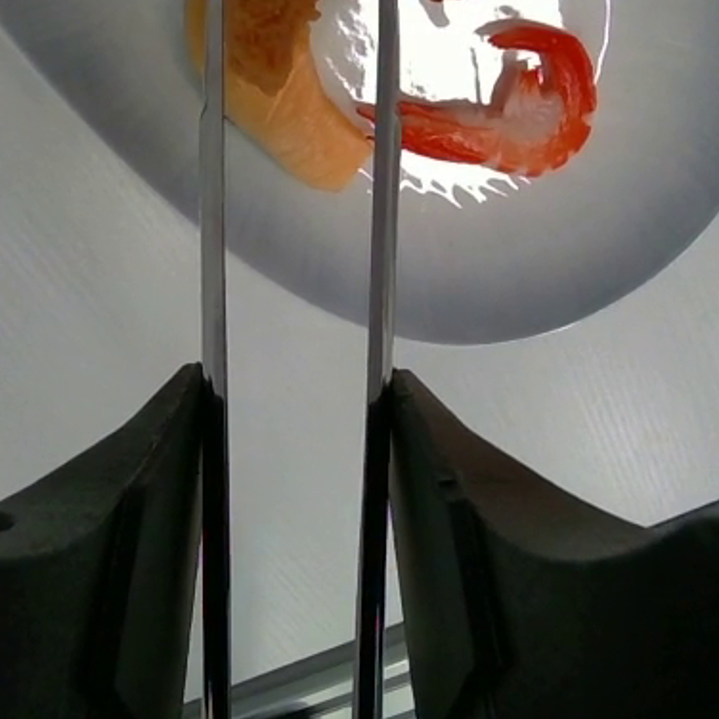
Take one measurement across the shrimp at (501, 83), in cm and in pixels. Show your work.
Physical span ≈ 4.4 cm
Opposite edges: (485, 164), (514, 22)
Span in pixels = √((514 − 485)² + (164 − 22)²) = 145 px
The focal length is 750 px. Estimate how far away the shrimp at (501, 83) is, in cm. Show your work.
Depth = focal length × physical span ÷ span in pixels = 750 × 4.4 ÷ 145 = 22.8 cm
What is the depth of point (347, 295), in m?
0.245
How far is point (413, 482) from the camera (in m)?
0.106
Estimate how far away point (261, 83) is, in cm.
20.2
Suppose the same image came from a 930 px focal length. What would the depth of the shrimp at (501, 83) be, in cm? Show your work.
Depth = focal length × physical span ÷ span in pixels = 930 × 4.4 ÷ 145 = 28.2 cm
